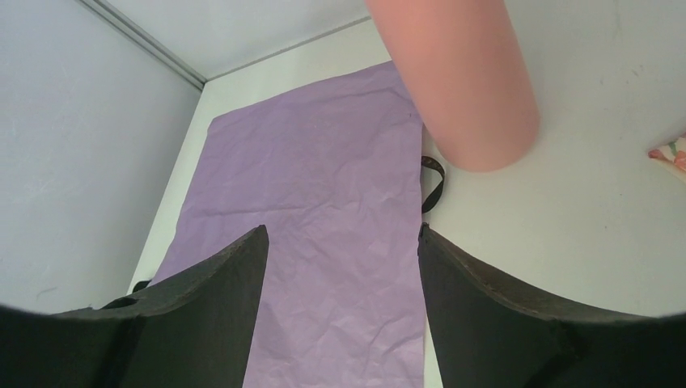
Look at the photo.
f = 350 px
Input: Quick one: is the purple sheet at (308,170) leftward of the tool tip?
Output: Yes.
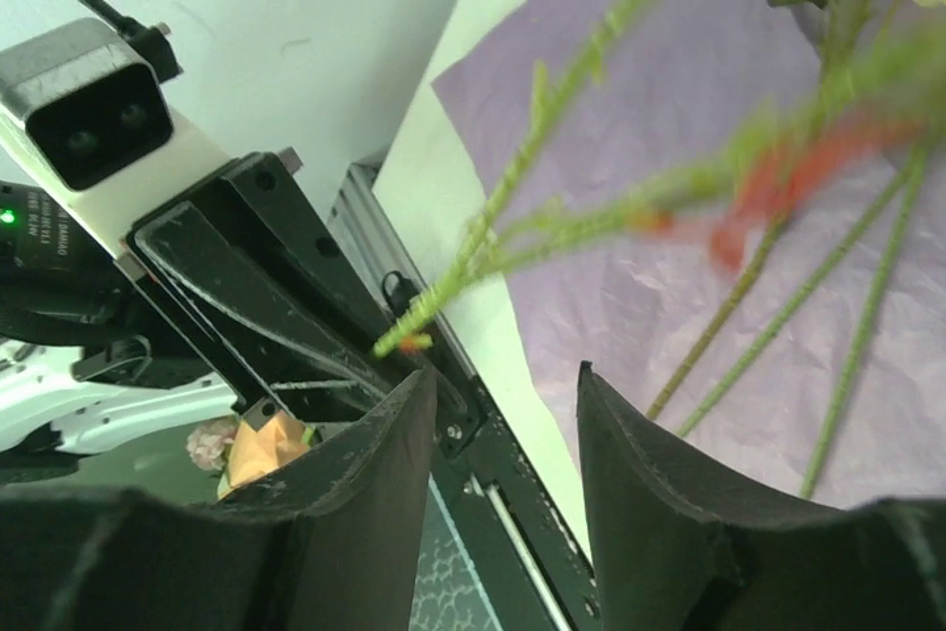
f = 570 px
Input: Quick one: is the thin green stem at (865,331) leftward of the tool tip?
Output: No.
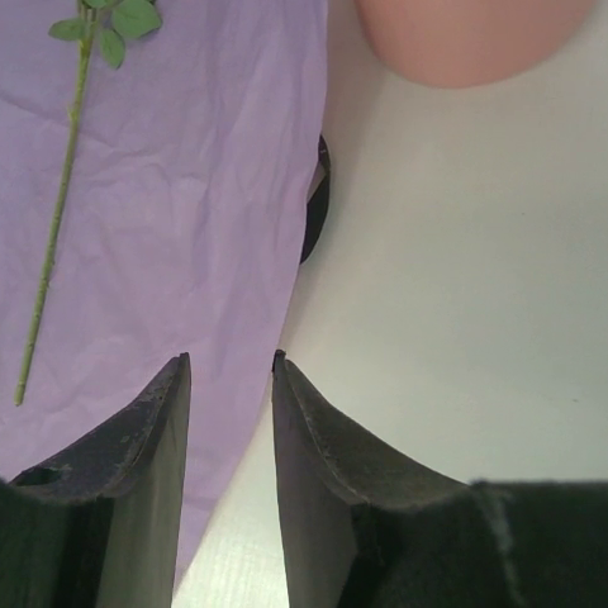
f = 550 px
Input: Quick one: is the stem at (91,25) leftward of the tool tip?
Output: Yes.
